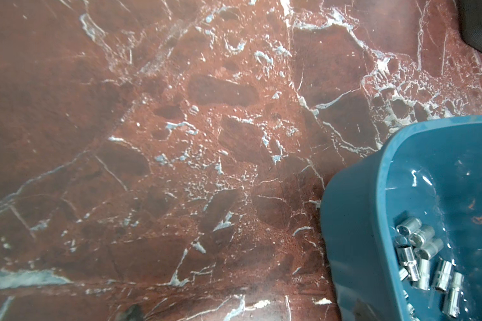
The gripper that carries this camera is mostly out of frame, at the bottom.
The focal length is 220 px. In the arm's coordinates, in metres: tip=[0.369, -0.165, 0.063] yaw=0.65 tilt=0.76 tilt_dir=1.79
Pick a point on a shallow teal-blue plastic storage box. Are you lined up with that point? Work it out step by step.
Shallow teal-blue plastic storage box: pixel (450, 173)
Spot straight below the gripper: (223, 290)
Error right in the image ≈ 0.206 m
Error up in the image ≈ 0.084 m
Image right, in the arm's axes = (cos(yaw), sin(yaw)) = (cos(0.65), sin(0.65)) = (0.796, 0.605)
Image up, in the arm's axes = (-sin(yaw), cos(yaw)) = (-0.605, 0.796)
Move = error right · image right + error up · image up = 0.206 · (0.796, 0.605) + 0.084 · (-0.605, 0.796) = (0.113, 0.191) m
Goal = tip + move = (0.369, -0.165) + (0.113, 0.191) = (0.482, 0.026) m
Distance to move = √(0.113² + 0.191²) = 0.222 m
Lined up (within 0.02 m)? 0.222 ≥ 0.02, so no
